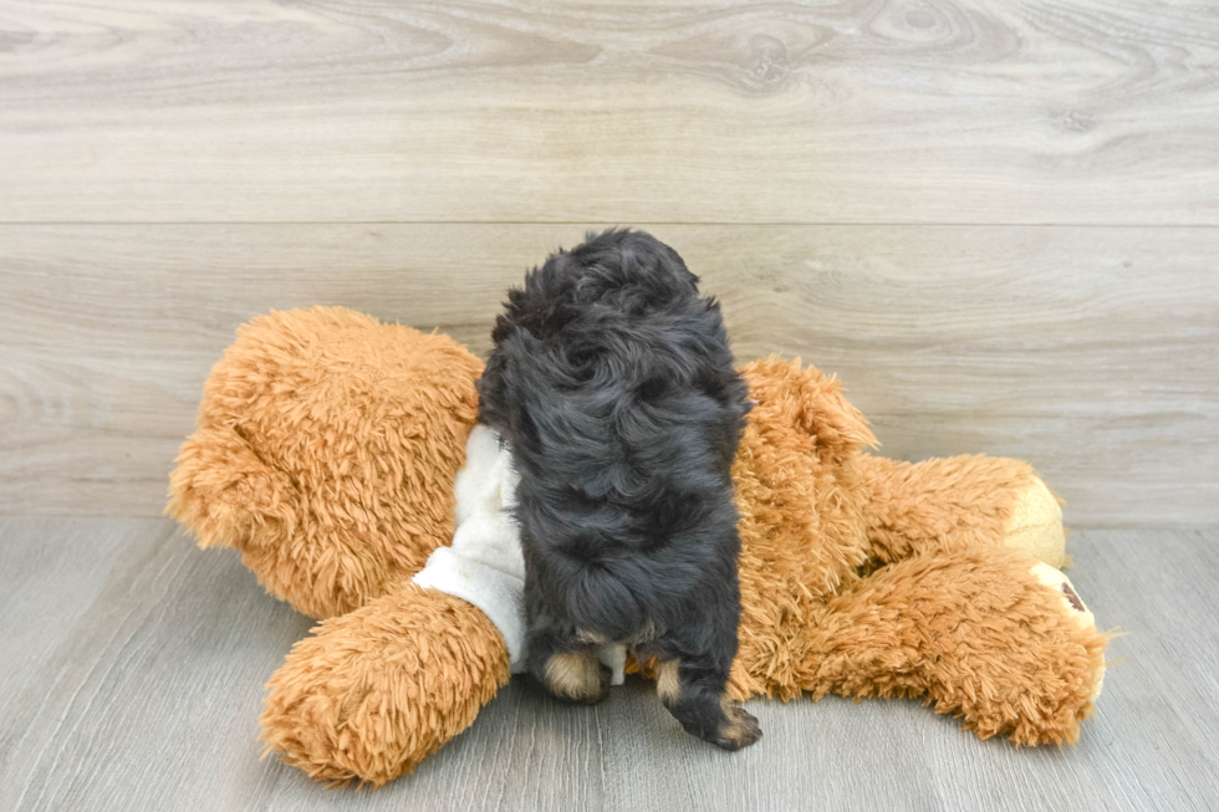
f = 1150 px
Between the black puppy @ column 625, row 473 and the spot at pixel column 1195, row 137, the one lying at greater depth is the spot at pixel column 1195, row 137.
The camera sees the spot at pixel column 391, row 647 at a depth of 636 mm.
The vector from the black puppy @ column 625, row 473 to the spot at pixel column 634, row 167 has a length of 264 mm.
The estimated depth of the spot at pixel column 634, row 167 from the camera is 782 mm.
In camera coordinates, the spot at pixel column 661, row 82 has a depth of 764 mm.
